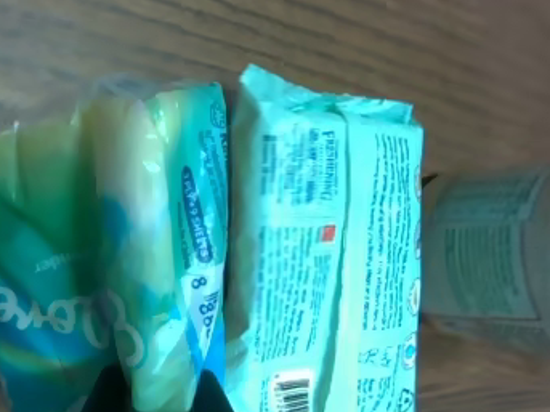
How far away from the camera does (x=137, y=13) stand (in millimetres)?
150

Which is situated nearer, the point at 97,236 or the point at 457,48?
the point at 97,236

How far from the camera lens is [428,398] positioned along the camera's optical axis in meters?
0.231

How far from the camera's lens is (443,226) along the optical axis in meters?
0.203

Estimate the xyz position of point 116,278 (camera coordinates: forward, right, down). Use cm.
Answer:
(7.6, -2.4, 1.1)

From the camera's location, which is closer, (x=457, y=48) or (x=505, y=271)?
(x=505, y=271)

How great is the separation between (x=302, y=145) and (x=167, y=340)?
8.8cm

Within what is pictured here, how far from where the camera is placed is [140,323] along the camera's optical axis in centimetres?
7.6

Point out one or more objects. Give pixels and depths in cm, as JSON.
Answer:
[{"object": "soft green-and-blue tissue pack", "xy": [76, 265], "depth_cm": 8.2}, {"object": "small barcode", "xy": [300, 401], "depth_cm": 15.9}, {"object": "teal wipes pack", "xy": [329, 265], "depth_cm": 16.5}]

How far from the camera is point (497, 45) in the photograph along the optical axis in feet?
0.906

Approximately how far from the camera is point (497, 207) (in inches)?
7.57

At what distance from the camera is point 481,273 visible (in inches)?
7.52

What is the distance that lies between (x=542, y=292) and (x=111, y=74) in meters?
0.147

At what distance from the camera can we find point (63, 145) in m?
0.077

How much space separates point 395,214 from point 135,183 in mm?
117

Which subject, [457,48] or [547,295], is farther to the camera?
[457,48]

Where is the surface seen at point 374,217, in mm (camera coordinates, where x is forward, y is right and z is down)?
(171, 30, 3)

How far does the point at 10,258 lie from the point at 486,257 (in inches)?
6.21
